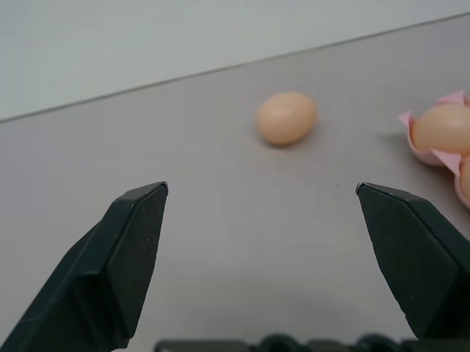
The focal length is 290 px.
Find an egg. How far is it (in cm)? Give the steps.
Position in the image: (288, 117)
Edges: (256, 118), (316, 118)
Apparent span = 316 - 256 = 60 px
Real span ~ 4.4 cm
Distance from the camera = focal length * real span / apparent span = 290 * 4.4 / 60 = 21.3 cm
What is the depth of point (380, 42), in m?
0.297
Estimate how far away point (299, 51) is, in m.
0.298
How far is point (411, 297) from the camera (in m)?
0.073
